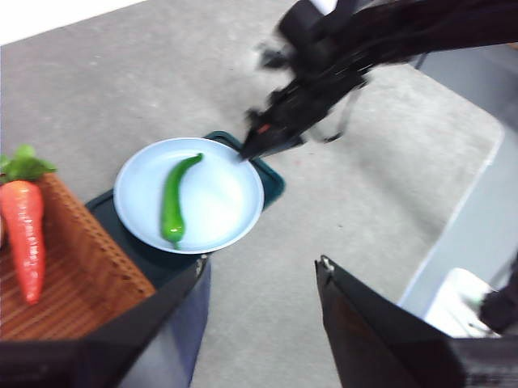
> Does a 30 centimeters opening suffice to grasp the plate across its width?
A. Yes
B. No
A.
